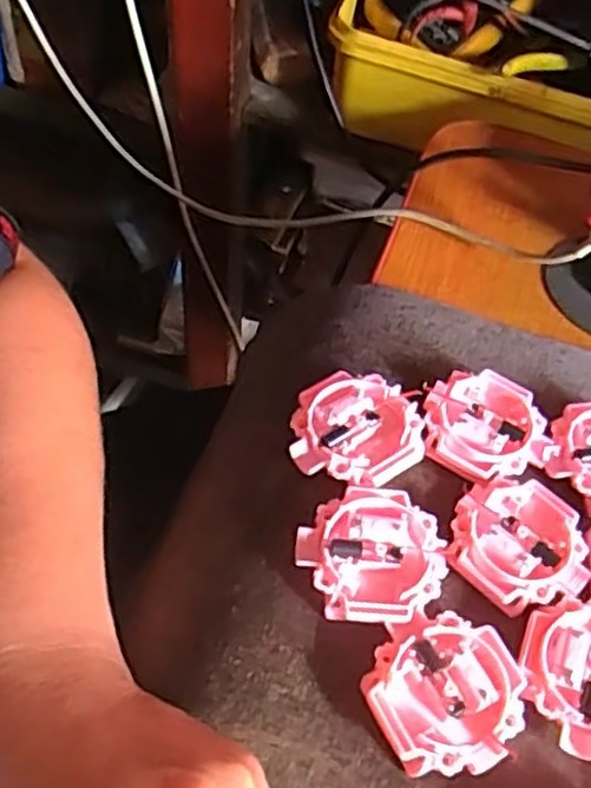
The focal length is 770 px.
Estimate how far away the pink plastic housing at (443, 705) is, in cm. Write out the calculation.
Endpoints: (446, 611), (446, 777)
True size ~ 5.8 cm
Apparent size = 777 - 611 = 166 px
Depth = focal length * true size / apparent size = 770 * 5.8 / 166 = 26.9 cm
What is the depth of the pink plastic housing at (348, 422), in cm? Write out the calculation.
Endpoints: (289, 427), (424, 427)
True size ~ 5.6 cm
Apparent size = 424 - 289 = 135 px
Depth = focal length * true size / apparent size = 770 * 5.6 / 135 = 31.9 cm
